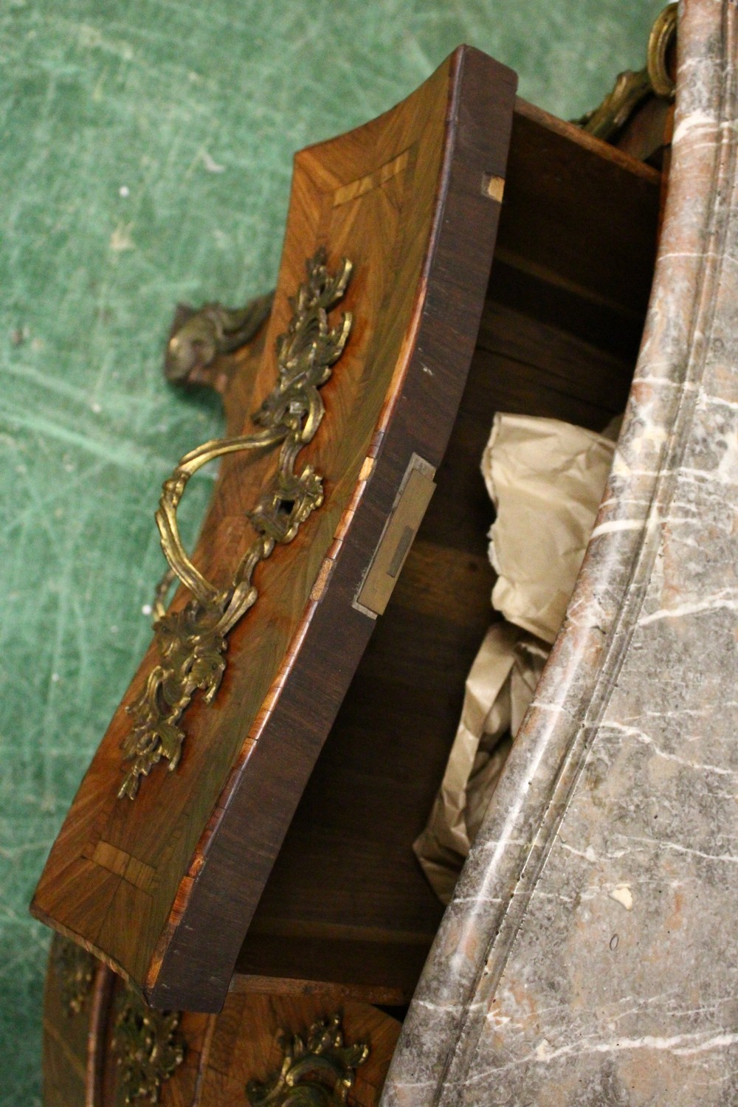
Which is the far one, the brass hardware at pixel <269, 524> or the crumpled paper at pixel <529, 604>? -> the crumpled paper
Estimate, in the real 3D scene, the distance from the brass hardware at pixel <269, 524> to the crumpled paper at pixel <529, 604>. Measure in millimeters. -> about 175 mm
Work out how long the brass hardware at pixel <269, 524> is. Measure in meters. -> about 0.255 m
